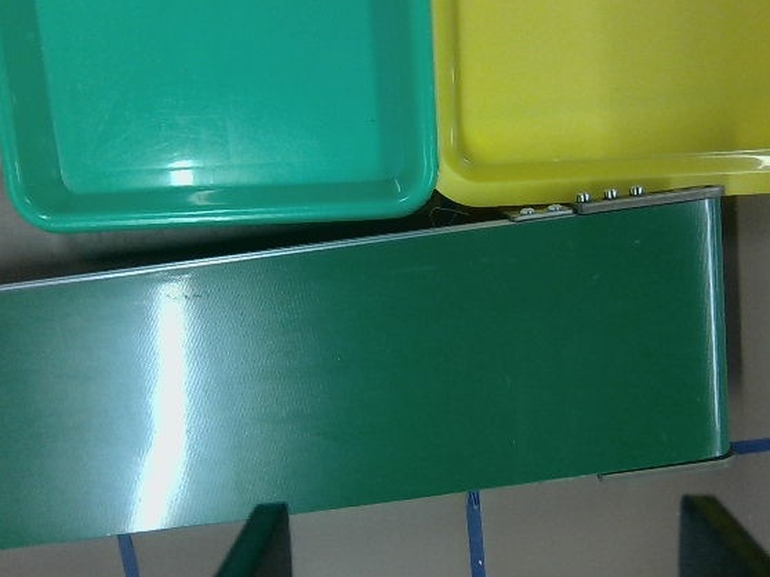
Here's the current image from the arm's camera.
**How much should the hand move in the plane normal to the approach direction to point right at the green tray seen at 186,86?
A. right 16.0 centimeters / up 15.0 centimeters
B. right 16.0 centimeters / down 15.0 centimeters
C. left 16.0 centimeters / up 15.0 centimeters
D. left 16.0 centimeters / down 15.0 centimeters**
C

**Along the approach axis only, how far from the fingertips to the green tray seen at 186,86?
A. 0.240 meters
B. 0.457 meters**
A

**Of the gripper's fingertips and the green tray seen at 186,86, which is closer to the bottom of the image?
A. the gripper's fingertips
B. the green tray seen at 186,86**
A

